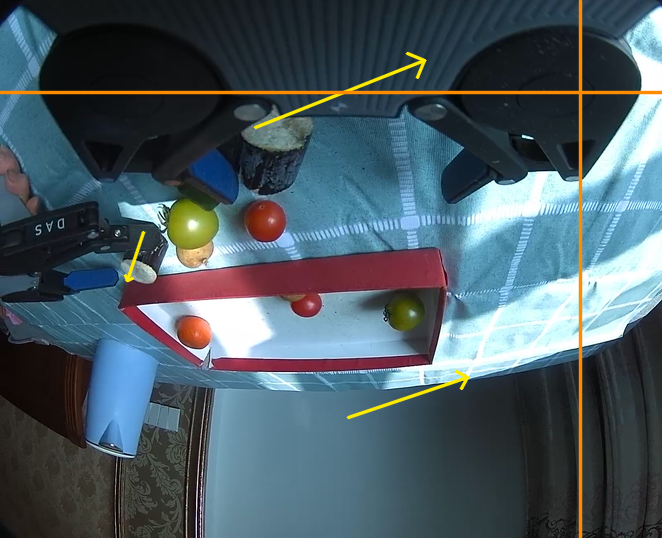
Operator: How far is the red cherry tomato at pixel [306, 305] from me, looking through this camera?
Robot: 26.0 cm
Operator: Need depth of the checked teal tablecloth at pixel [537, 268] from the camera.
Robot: 23.5 cm
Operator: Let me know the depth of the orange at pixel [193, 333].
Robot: 32.4 cm
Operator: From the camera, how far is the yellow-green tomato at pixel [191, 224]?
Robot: 17.5 cm
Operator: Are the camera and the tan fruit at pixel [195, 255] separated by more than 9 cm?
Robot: yes
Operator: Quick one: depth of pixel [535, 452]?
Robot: 88.9 cm
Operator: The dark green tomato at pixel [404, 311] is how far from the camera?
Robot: 25.7 cm
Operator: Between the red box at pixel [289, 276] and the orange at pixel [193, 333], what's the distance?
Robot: 17.4 cm
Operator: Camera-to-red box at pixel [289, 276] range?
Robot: 23.0 cm
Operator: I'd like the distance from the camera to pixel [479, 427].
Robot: 101.2 cm
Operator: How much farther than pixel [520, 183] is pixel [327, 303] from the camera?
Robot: 13.3 cm
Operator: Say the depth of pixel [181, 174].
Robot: 8.9 cm
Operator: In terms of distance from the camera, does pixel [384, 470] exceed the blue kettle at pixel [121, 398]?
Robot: yes
